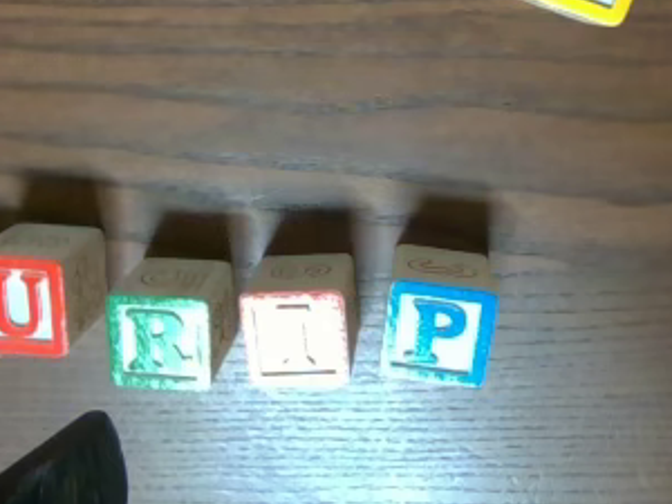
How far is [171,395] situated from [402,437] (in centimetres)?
8.1

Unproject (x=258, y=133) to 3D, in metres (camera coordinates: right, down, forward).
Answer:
(-0.023, -0.037, 0.224)

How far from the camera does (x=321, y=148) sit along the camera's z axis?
0.732ft

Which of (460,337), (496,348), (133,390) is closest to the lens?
(460,337)

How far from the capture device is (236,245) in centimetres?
23.7

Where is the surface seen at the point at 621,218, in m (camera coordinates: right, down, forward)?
(0.089, -0.010, 0.220)

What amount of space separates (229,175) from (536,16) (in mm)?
105

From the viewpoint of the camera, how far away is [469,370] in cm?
20.9

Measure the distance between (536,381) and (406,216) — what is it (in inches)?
2.82

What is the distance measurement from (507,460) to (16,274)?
0.551 ft

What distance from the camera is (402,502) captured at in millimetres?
263

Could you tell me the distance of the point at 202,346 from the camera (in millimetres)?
216

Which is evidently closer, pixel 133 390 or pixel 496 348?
pixel 496 348

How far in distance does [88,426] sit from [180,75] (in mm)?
150

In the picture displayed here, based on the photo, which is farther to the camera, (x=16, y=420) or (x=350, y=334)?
(x=16, y=420)

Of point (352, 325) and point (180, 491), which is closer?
point (352, 325)

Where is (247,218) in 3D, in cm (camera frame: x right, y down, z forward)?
(-2.7, -1.1, 23.4)

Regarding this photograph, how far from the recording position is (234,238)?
9.31 inches

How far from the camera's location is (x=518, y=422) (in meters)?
0.248

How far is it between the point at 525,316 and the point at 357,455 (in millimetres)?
77

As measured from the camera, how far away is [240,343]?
25.0 centimetres

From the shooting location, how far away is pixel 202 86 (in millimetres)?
221

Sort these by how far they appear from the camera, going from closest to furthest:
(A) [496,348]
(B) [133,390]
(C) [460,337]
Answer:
(C) [460,337] → (A) [496,348] → (B) [133,390]
